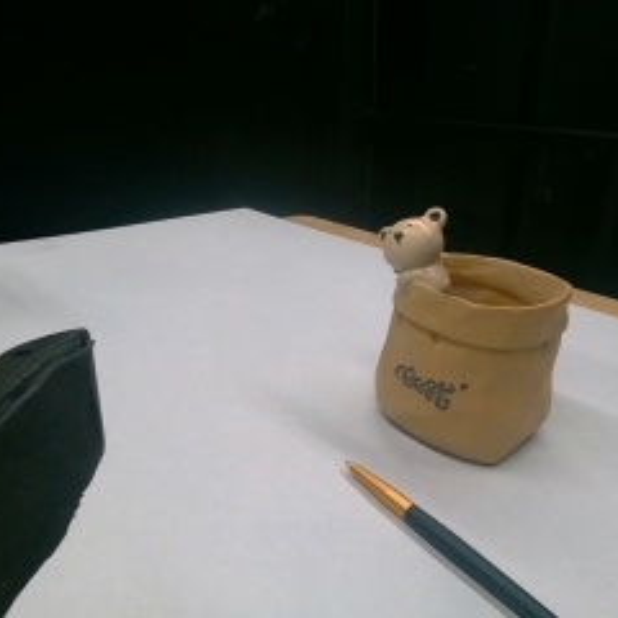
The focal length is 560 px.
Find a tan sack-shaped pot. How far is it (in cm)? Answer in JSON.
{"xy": [469, 374], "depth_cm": 23.7}
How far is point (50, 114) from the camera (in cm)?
85.3
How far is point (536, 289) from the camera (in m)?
0.27
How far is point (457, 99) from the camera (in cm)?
151.2
